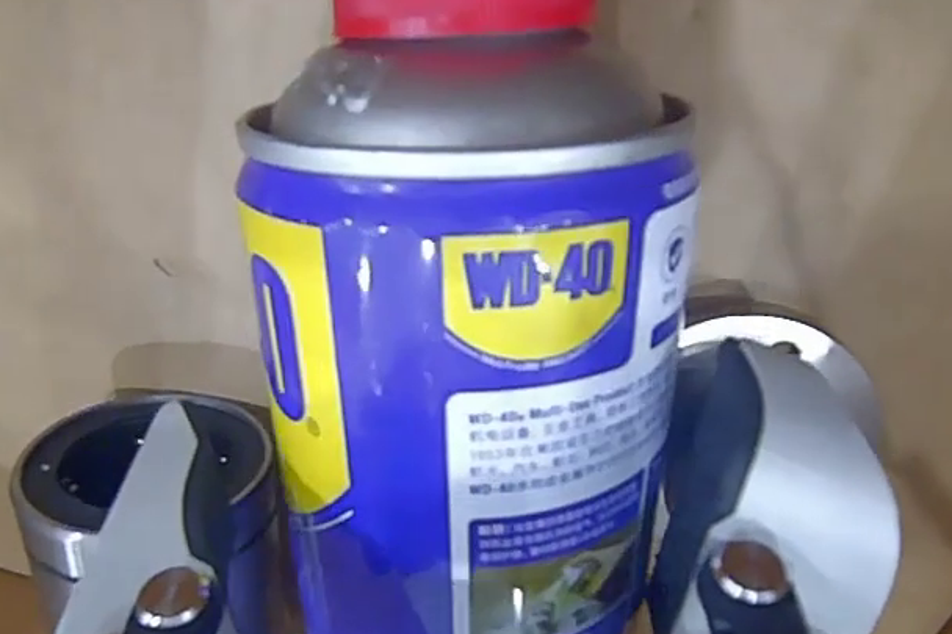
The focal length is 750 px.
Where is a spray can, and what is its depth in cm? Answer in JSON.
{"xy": [470, 196], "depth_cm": 7.4}
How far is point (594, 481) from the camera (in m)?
0.089
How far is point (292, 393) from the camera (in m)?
0.093
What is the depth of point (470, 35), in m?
0.078
